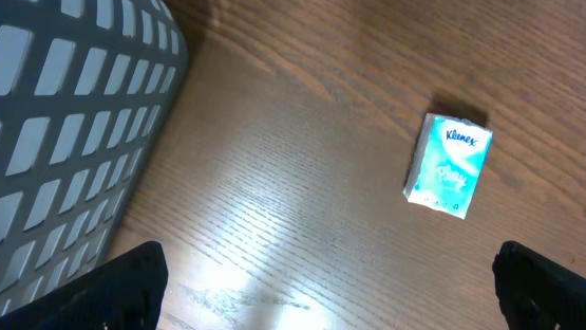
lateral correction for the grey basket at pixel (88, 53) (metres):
0.108 left
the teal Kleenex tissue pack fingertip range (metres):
0.207
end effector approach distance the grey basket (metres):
0.084
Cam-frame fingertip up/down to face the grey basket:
up
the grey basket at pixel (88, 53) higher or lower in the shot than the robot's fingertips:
higher
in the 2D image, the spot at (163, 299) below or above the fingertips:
below
